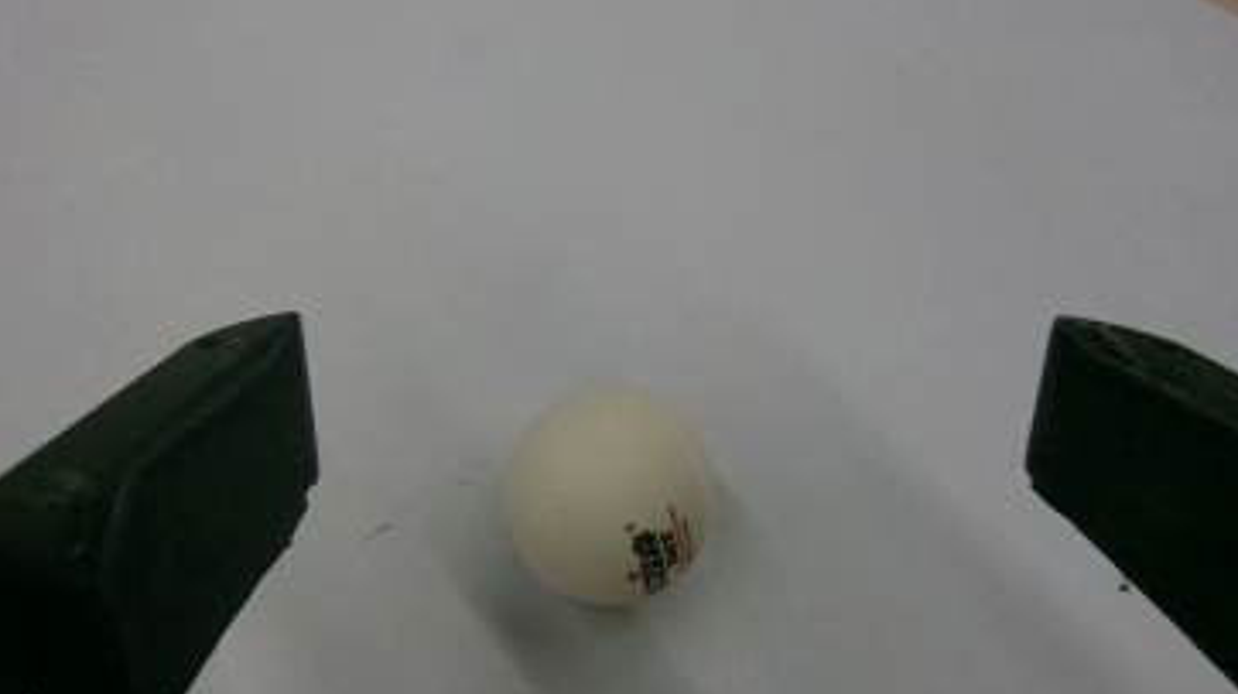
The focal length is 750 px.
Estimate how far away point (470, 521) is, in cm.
15.4
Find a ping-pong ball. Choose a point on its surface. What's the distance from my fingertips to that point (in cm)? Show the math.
Where the fingertips would meet: at (666, 336), depth: about 11.2 cm
Ping-pong ball: at (610, 473), depth: about 12.6 cm
Ahead = object depth - fingertip depth = 12.6 - 11.2 = 1.4 cm
Right of the fingertips: about -0.8 cm
Down from the fingertips: about 2.4 cm
Straight-line distance = sqrt(ahead^2 + right^2 + down^2) = sqrt(1.4^2 + (-0.8)^2 + 2.4^2) = 2.9 cm
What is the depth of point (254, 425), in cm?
7.5
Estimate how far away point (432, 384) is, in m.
0.169
